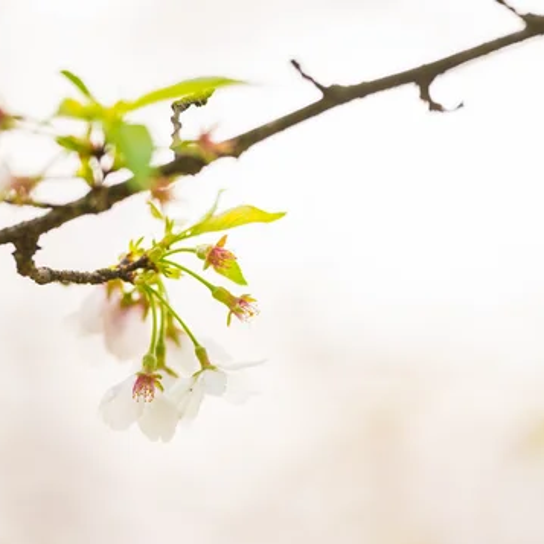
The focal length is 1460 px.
**Question:** Estimate the camera's range to the young leaf at pixel 182,90.
**Answer:** 40.4 cm.

**Question:** What's the z-distance of the flower stem at pixel 154,325 from the camera?
**Answer:** 51.8 cm.

**Question:** camera to the point at 183,403 distance pls
**Answer:** 50.9 cm.

